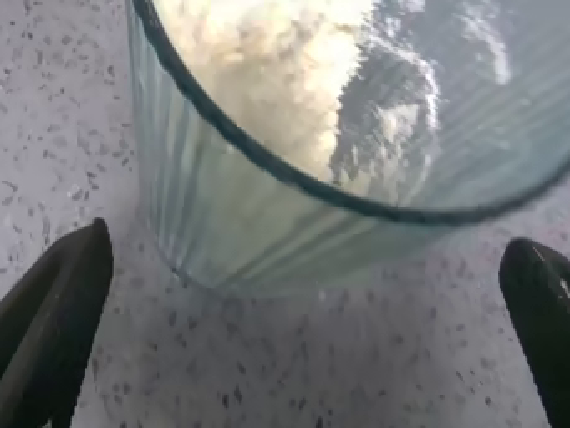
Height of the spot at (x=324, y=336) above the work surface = 0.0 centimeters
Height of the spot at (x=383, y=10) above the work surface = 6.7 centimeters
